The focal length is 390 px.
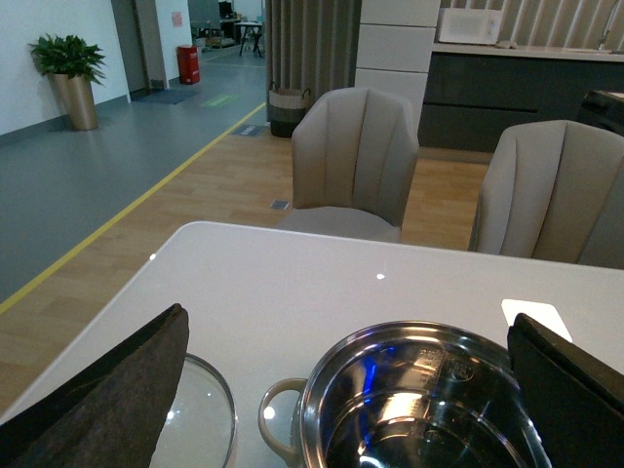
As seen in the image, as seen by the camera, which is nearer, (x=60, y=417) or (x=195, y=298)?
(x=60, y=417)

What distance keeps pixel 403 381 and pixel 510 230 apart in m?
0.924

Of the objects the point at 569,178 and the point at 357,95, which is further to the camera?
the point at 357,95

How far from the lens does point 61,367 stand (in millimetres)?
520

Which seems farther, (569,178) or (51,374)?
(569,178)

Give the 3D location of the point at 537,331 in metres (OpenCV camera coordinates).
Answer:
(0.053, 0.022, 0.090)

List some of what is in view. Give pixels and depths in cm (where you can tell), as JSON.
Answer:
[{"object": "glass lid", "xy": [200, 420]}, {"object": "pot", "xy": [419, 336], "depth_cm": 38.7}]

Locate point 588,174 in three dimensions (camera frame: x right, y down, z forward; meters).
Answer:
(0.790, -0.188, 1.100)

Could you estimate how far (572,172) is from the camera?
3.647ft

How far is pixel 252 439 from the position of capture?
440mm

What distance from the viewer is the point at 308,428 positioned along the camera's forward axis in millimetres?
315

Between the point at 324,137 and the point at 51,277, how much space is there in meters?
1.487

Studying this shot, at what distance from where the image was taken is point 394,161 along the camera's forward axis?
4.663 feet

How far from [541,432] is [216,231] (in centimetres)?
80.5

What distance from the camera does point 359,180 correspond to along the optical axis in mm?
1568

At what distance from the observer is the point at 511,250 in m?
1.184

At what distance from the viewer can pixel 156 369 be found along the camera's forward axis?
8.2 centimetres

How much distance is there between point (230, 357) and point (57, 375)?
225 millimetres
